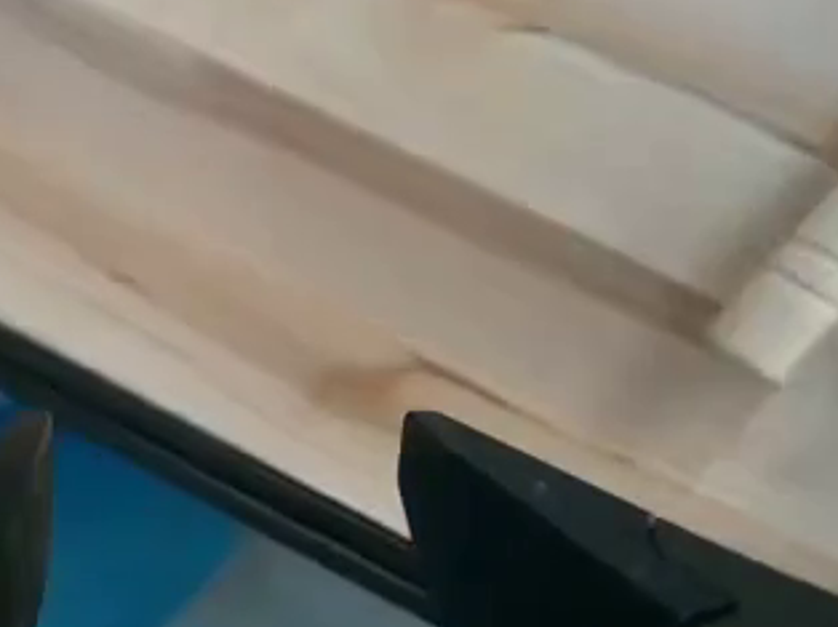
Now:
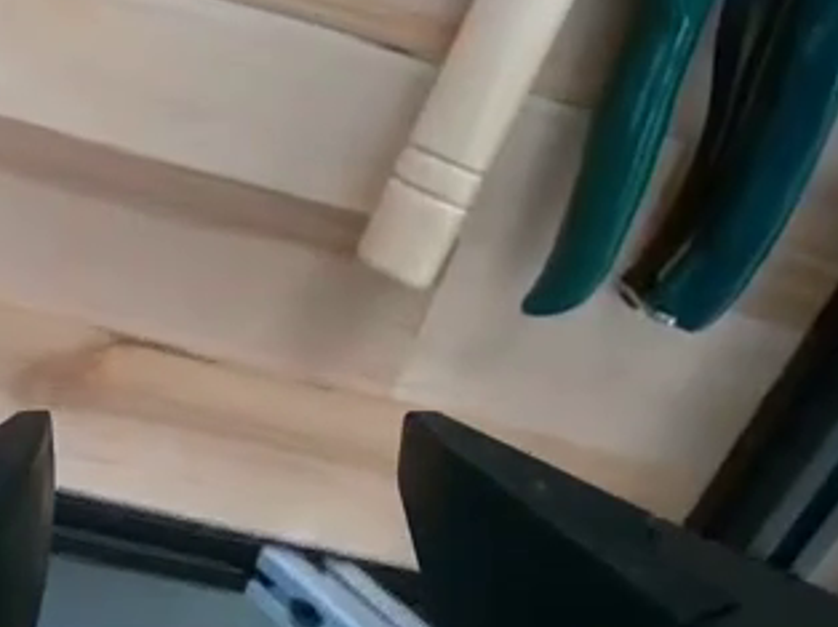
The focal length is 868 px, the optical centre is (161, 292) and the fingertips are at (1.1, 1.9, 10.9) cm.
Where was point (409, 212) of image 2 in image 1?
[780, 304]
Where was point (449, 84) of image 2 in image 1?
out of view
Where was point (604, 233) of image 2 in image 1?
out of view
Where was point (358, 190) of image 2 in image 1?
[712, 272]
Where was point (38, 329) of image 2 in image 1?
[352, 338]
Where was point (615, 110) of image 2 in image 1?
out of view
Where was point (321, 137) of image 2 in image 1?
[687, 213]
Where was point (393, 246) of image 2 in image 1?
[756, 335]
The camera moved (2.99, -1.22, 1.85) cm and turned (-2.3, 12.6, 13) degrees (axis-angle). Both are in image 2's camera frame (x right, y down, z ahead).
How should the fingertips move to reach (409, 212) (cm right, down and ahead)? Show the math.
In image 1: (780, 304)
Lens distortion: small
Without the rotation = (780, 304) rotated by (2.3, -12.6, -13) degrees = (515, 166)
Parallax in x = 515 - 409 = 106 px
Pixels from centre = 515 - 161 = 354 px
Depth = (focal length * move right - pixels from centre * move ahead) / parallax = (868 * 2.99 - 354 * 1.85) / 106 = (2595.32 - 654.9) / 106 = 1940.42 / 106 = 18.3 cm
Right of the camera = (x - centre x) * depth / focal length = (409 - 161) * 18.3 / 868 = 5.2 cm
Down from the camera = (y - centre y) * depth / focal length = (212 - 292) * 18.3 / 868 = -1.7 cm
From the fingertips = (right, down, depth) - fingertips = (5.2, -1.7, 18.3) - (1.1, 1.9, 10.9) = (4.1, -3.6, 7.4) cm
Would closing now pinch that exact spot? no
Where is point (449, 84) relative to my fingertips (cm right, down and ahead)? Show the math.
In image 1: out of view, so can't triangulate
Estimated depth ~ 17.0 cm
Right of the camera = (x - centre x) * depth / focal length = (449 - 161) * 17.0 / 868 = 5.6 cm
Down from the camera = (y - centre y) * depth / focal length = (84 - 292) * 17.0 / 868 = -4.1 cm
From the fingertips = (right, down, depth) - fingertips = (5.6, -4.1, 17.0) - (1.1, 1.9, 10.9) = (4.5, -6.0, 6.1) cm
Would closing now pinch that exact spot? no
